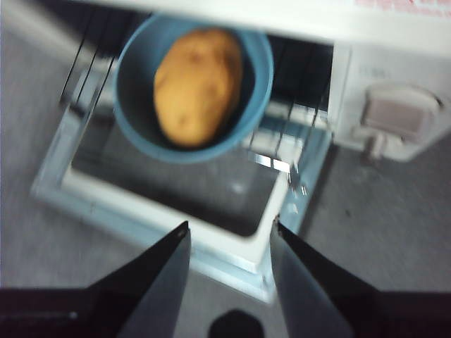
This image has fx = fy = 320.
Q1. How far forward of the tool tip is the potato, along the tool axis?
[a] 0.5 in
[b] 1.0 in
[c] 2.1 in
[d] 4.4 in
A1. d

Q2. how far forward must the claw go to be level with the blue bowl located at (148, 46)
[a] 12.5 in
[b] 1.4 in
[c] 6.0 in
[d] 2.9 in
A2. c

Q3. The potato is to the right of the end effector, true?
[a] Yes
[b] No
A3. b

Q4. Operator question: how far should I jog the arm left/right and up/down to center on the blue bowl?
[a] 2.5 in to the left, then 2.8 in down
[b] 2.5 in to the left, then 2.8 in up
[c] 2.5 in to the right, then 2.8 in down
[d] 2.5 in to the right, then 2.8 in up
A4. b

